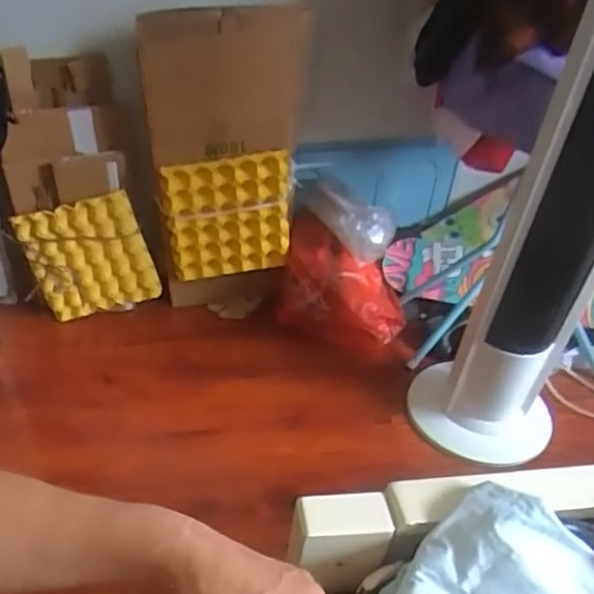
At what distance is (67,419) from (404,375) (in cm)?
80.0

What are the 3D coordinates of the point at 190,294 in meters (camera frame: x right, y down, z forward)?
(-0.285, -0.003, 1.615)

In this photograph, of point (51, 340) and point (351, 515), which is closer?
point (351, 515)

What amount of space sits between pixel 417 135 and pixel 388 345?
484mm

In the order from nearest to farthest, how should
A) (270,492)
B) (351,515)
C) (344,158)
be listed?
(351,515), (270,492), (344,158)

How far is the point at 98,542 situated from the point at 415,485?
42.6 centimetres

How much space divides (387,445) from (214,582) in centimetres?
103.1

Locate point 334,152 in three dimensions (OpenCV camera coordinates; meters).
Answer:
(0.079, -0.340, 1.591)

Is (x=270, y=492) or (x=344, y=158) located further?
(x=344, y=158)

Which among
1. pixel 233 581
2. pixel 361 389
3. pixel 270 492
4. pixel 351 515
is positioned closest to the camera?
pixel 233 581

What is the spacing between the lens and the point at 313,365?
4.821 ft

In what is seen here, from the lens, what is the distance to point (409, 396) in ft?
4.62

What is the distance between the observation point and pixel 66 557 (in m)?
0.35

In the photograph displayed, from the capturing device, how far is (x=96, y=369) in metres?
1.42

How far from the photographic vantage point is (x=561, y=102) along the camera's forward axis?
1055mm

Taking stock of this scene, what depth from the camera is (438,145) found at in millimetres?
1538

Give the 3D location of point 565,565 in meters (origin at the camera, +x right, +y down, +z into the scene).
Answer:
(0.255, 0.261, 0.610)

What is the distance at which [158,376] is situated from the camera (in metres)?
1.43

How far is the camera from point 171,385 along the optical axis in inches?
55.67

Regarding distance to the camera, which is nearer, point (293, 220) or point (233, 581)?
point (233, 581)

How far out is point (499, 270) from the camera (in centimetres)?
127.4

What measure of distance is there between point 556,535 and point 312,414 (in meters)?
0.78

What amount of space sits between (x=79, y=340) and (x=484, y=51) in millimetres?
1078
